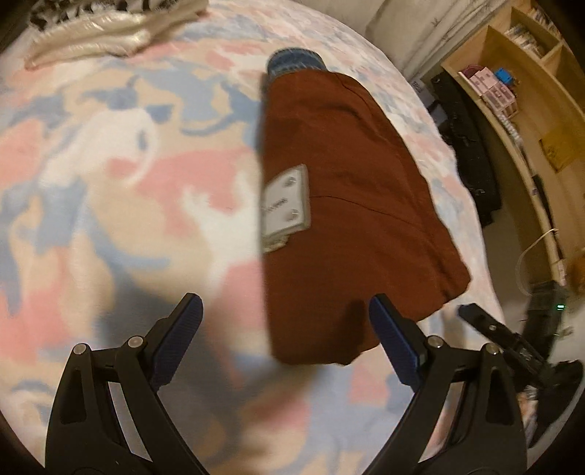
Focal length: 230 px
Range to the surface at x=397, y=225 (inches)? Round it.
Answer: That's 7 inches.
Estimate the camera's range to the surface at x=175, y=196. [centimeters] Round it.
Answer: Looks like 18 centimeters.
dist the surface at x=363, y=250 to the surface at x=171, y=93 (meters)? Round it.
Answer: Roughly 0.28 meters.
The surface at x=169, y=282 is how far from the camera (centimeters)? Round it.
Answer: That's 16 centimeters.
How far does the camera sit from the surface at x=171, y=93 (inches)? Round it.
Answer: The surface at x=171, y=93 sits about 8 inches away.
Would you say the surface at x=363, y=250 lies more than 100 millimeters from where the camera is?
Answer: yes
